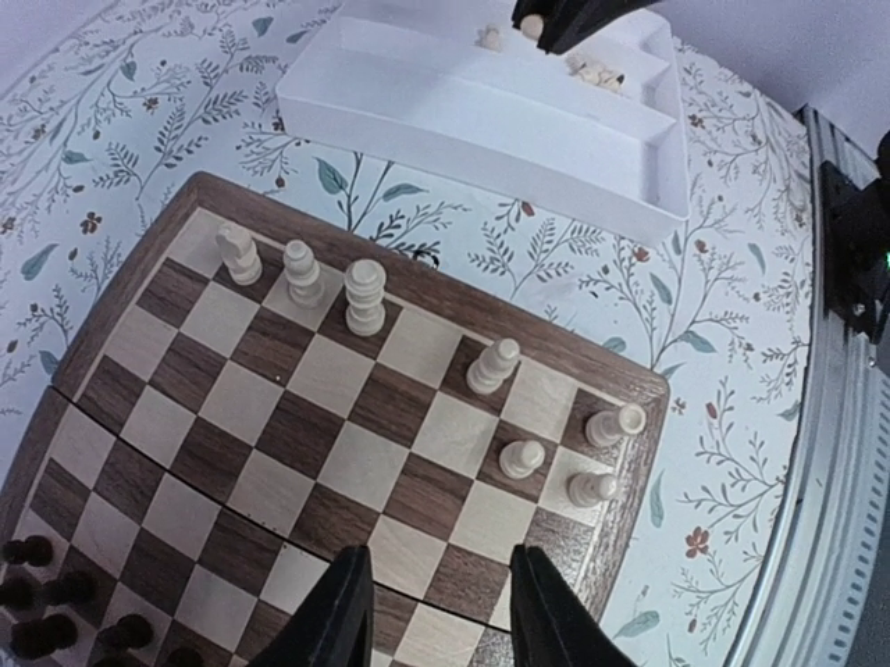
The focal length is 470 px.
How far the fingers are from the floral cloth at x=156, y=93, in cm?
36.7cm.
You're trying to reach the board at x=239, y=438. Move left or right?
Left.
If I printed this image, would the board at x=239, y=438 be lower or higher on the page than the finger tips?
Higher.
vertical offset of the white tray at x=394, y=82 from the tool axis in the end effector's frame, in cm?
11.2cm up.
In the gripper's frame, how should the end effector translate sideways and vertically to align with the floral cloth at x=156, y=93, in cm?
21.6cm to the left and 12.4cm up.
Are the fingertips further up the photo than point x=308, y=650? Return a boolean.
True.
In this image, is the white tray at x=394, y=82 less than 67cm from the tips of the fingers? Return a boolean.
True
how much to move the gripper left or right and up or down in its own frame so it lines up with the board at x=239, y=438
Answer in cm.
8.8cm to the left and 3.8cm down.
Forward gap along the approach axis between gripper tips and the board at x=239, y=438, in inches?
3.4in.
